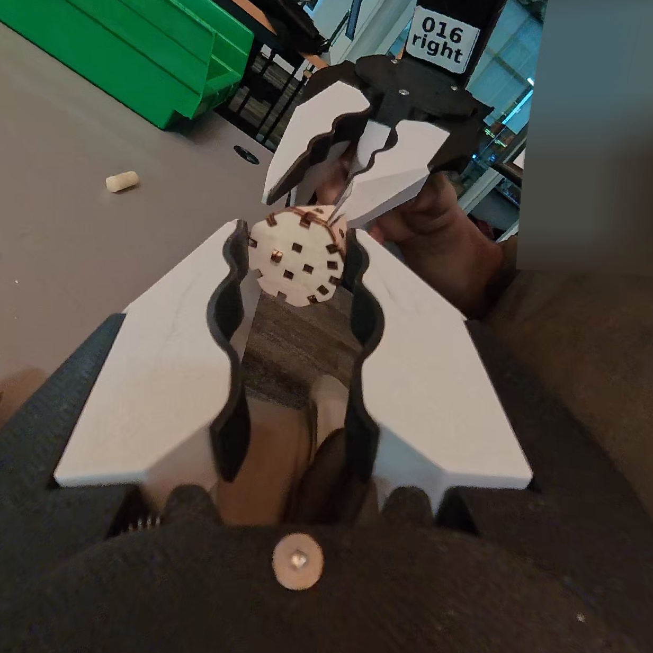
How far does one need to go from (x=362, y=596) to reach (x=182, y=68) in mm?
402

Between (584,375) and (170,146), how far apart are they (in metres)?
0.36

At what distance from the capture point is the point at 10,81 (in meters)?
0.27

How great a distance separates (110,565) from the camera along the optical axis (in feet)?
0.17

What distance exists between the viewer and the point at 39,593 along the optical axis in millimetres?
50

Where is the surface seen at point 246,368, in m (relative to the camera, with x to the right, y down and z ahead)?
(-0.257, 0.115, 1.340)

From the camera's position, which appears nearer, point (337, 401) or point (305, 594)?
point (305, 594)

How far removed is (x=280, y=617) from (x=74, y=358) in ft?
0.20

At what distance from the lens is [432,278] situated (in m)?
0.34

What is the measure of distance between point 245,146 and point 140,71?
16.7 centimetres

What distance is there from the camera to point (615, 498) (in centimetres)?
6.7

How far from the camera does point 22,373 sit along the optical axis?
159 mm

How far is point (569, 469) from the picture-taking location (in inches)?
2.76

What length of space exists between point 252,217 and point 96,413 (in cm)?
32.3

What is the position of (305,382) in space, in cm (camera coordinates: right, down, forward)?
(-8.2, 17.4, 150.8)

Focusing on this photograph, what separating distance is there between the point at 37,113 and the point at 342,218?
25.7 centimetres

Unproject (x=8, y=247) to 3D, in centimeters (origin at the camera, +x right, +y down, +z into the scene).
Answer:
(-14.9, -3.8, 18.8)

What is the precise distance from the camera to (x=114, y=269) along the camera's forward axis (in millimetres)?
222

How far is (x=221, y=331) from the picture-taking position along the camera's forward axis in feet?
0.31
